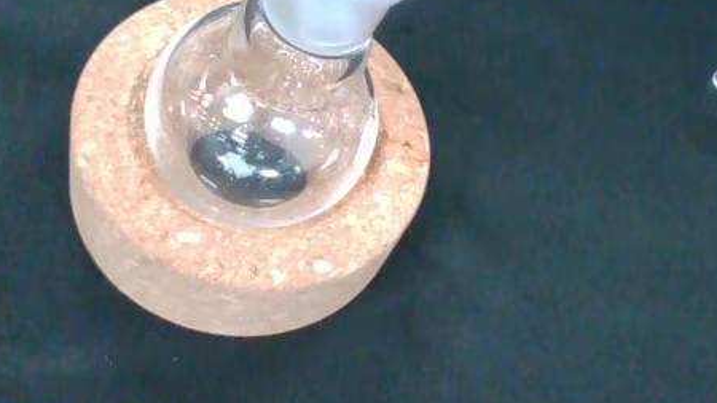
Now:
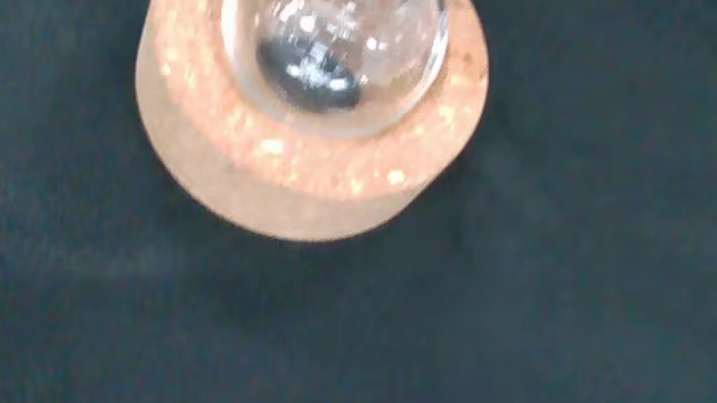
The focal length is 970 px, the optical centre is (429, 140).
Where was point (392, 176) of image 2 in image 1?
[319, 265]
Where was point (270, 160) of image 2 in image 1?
[185, 251]
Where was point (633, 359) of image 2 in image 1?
out of view
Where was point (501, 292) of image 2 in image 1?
[453, 390]
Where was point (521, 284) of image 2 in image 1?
[477, 381]
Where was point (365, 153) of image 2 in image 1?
[291, 243]
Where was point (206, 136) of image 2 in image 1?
[119, 227]
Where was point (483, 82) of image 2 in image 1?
[424, 168]
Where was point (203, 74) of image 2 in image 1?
[120, 164]
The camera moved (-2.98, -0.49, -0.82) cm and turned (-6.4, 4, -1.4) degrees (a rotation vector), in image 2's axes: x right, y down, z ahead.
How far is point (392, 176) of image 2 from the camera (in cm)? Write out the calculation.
Match in image 1: (319, 265)
Lens distortion: small
Without the rotation = (319, 265) rotated by (6.4, -4, 1.4) degrees = (249, 153)
Shift in x = 249 - 392 = -143 px
Pixels from centre = 249 - 429 = -180 px
Depth = (focal length · move right - pixels from centre · move ahead) / shift = (970 · (-2.98) - (-180) · (-0.82)) / (-143) = (-2890.6 - 147.6) / (-143) = -3038.2 / (-143) = 21.2 cm
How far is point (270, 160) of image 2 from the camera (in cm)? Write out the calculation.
Match in image 1: (185, 251)
Lens distortion: small
Without the rotation = (185, 251) rotated by (6.4, -4, 1.4) degrees = (112, 136)
Shift in x = 112 - 270 = -158 px
Pixels from centre = 112 - 429 = -317 px
Depth = (focal length · move right - pixels from centre · move ahead) / shift = (970 · (-2.98) - (-317) · (-0.82)) / (-158) = (-2890.6 - 259.94) / (-158) = -3150.54 / (-158) = 19.9 cm
